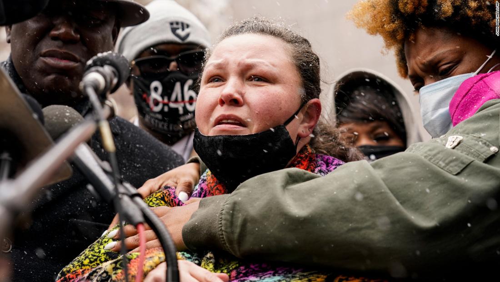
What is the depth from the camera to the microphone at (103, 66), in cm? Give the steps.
Opposite edges: (83, 75), (128, 75)
Actual size across the line of sight ≈ 4.4 cm
Size in pixels = 128 − 83 = 45 px
Focal length ≈ 1000 px
Depth = focal length × actual size / size in pixels = 1000 × 4.4 / 45 = 97.8 cm
